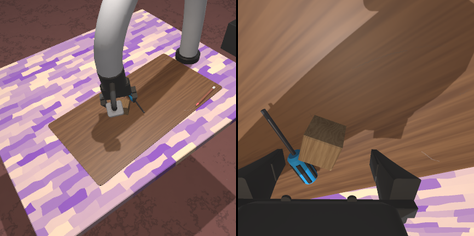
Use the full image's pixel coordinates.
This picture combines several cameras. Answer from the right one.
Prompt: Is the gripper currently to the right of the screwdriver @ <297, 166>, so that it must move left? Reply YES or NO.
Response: YES

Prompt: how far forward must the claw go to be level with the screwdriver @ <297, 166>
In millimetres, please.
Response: 27

